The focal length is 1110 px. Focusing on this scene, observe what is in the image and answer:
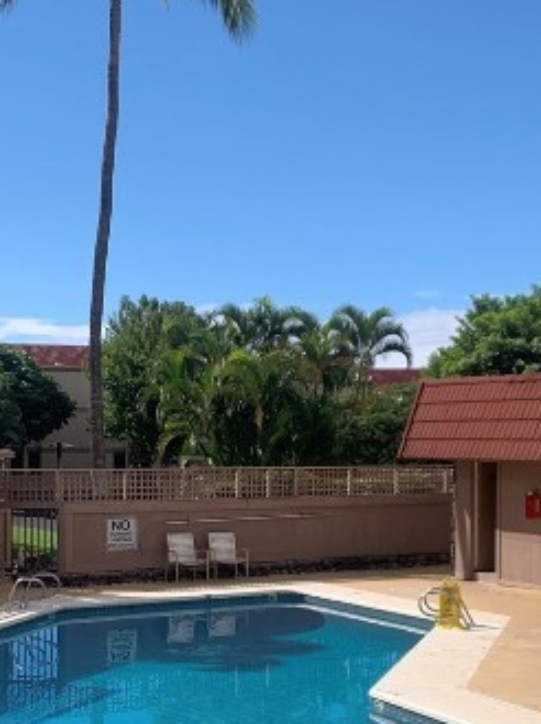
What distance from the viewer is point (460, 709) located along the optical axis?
11833mm

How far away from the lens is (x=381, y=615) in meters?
20.0

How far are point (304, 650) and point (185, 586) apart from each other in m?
5.57

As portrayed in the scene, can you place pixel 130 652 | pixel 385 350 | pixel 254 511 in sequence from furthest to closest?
pixel 385 350 → pixel 254 511 → pixel 130 652

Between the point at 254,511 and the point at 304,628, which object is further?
the point at 254,511

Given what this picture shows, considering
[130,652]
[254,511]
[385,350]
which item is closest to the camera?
[130,652]

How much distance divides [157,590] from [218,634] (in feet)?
10.8

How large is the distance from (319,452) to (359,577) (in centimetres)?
583

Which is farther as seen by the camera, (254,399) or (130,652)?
(254,399)

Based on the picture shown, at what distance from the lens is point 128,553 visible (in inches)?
924

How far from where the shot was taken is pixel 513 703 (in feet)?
39.8

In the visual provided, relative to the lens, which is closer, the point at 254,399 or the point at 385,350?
the point at 254,399

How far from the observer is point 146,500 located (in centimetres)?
2378

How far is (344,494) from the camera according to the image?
25.5 m

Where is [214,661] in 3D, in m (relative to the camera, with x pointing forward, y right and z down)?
(16.89, -0.88, 4.66)

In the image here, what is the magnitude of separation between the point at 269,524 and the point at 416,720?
41.0 feet

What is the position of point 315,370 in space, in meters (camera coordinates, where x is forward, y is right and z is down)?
(36.32, 1.48, 0.35)

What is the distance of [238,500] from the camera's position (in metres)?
24.5

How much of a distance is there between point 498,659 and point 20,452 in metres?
37.4

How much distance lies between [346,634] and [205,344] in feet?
50.9

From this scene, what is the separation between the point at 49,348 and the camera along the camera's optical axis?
5975 cm

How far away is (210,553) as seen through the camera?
2338 cm

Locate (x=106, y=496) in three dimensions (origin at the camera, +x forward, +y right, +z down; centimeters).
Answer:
(2345, -346, 287)
